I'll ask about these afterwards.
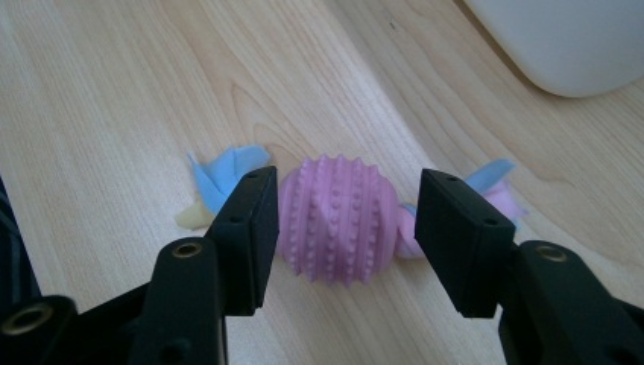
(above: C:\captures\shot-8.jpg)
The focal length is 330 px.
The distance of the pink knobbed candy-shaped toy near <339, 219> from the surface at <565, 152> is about 15.7 cm.
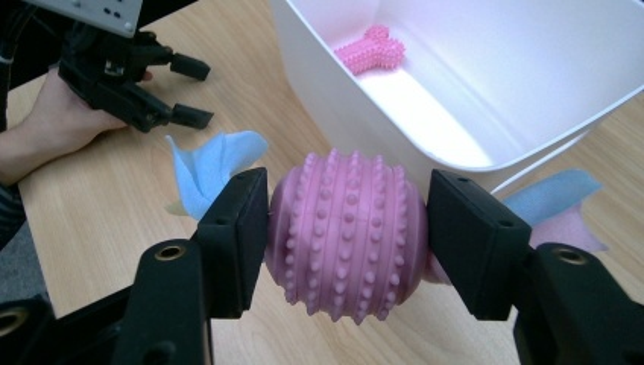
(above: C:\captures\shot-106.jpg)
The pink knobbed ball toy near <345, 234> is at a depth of 9.0 cm.
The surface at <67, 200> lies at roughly 33.8 cm from the camera.
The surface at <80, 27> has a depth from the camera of 27.4 cm.
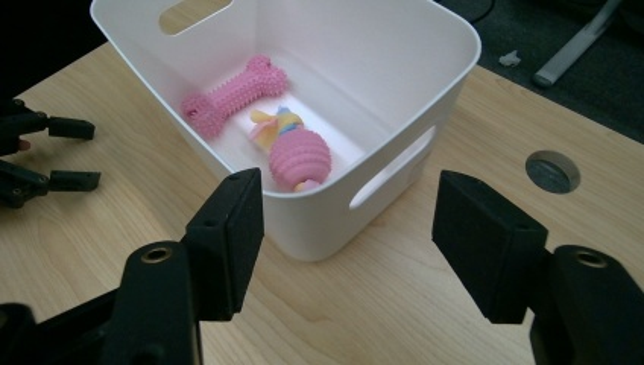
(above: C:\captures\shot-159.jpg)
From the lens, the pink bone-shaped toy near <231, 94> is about 35.5 cm away.
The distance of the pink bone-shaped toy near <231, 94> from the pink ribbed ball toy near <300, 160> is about 12.5 cm.
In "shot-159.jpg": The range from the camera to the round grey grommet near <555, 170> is 33.8 cm.
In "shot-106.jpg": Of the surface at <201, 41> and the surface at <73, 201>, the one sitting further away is the surface at <201, 41>.
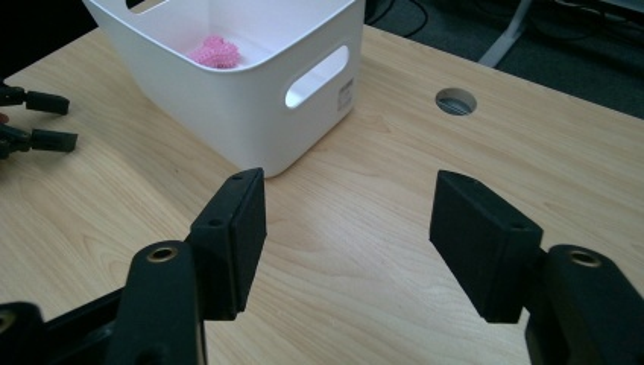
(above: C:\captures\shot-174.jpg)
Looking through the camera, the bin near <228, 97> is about 24.4 cm away.
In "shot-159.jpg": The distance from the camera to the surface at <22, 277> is 30.5 cm.
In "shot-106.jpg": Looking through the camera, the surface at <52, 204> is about 33.7 cm away.
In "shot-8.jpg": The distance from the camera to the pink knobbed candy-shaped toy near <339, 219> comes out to 10.4 cm.
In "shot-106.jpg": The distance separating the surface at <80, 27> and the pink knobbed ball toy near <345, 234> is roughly 31.4 cm.
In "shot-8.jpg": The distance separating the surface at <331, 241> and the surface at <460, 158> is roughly 11.4 cm.
